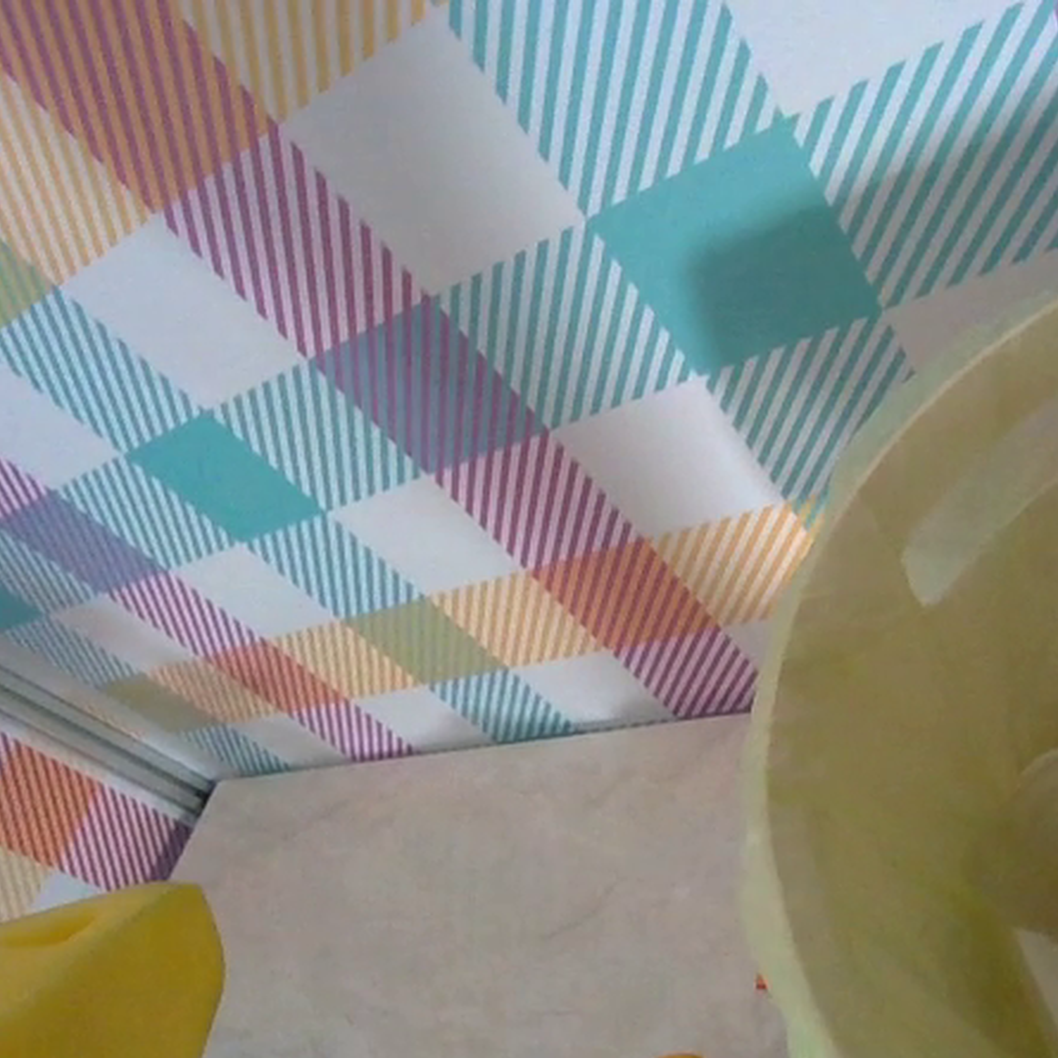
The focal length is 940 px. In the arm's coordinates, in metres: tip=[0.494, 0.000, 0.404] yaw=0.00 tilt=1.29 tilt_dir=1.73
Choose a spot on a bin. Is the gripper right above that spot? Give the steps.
Bin: at (940, 619)
Spot straight below the gripper: below the picture
Gap right in the picture: about 0.013 m
Gap up in the picture: about 0.146 m
Picture right, in the arm's axes = (cos(yaw), sin(yaw)) = (cos(0.00), sin(0.00)) = (1.000, 0.000)
Picture up, in the arm's axes = (-sin(yaw), cos(yaw)) = (0.000, 1.000)
Move = gap right * picture right + gap up * picture up = 0.013 * (1.000, 0.000) + 0.146 * (0.000, 1.000) = (0.013, 0.146) m
Target = tip + move = (0.494, 0.000) + (0.013, 0.146) = (0.507, 0.146) m
Length of the move = sqrt(0.013^2 + 0.146^2) = 0.147 m
Lined up (within 0.02 m)? 0.147 >= 0.02, so no
